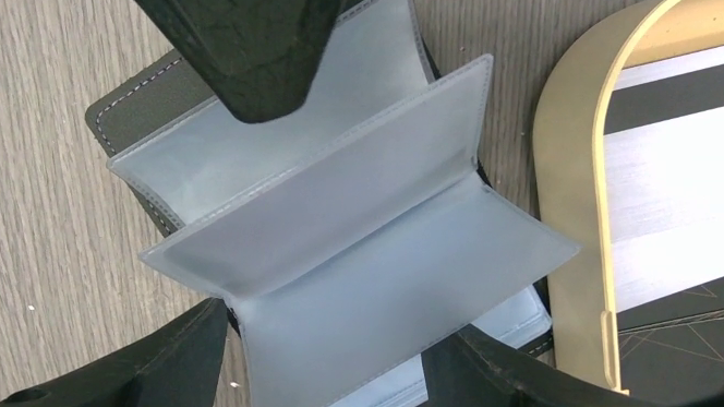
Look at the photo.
The tan tray at (x=699, y=18) is to the right of the end effector, true?
yes
How far is the tan tray at (x=699, y=18) from where the picture was taken? Roughly is fine. Don't use digits.
fifteen centimetres
